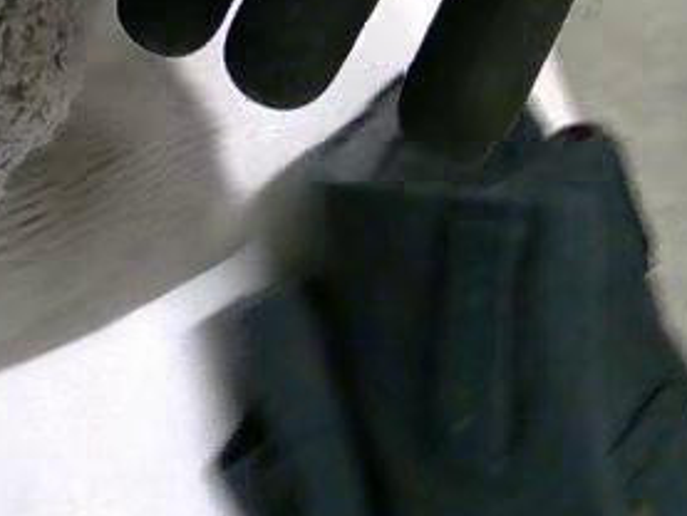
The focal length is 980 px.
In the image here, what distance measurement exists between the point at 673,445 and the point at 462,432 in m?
0.186

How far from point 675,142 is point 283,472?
0.459m

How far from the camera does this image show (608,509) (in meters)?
0.224

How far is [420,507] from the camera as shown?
0.705 ft

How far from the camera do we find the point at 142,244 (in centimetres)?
23.6

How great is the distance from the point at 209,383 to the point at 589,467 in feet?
0.289

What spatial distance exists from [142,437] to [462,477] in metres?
0.069

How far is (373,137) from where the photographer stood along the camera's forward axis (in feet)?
1.117

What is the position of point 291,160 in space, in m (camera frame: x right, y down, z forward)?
(-0.017, -0.031, 0.308)

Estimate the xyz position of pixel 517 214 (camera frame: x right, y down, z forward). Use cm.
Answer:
(3.4, -0.9, 20.5)

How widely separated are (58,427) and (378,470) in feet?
0.223

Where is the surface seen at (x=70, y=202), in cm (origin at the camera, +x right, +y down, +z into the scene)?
(-6.2, -1.2, 21.7)

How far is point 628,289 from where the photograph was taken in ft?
1.183

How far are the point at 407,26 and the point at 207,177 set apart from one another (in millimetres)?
182

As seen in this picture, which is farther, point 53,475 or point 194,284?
point 194,284

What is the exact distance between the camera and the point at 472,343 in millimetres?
208

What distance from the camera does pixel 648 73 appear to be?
0.612 meters

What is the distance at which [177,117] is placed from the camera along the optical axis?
260 mm

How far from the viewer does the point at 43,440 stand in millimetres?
198
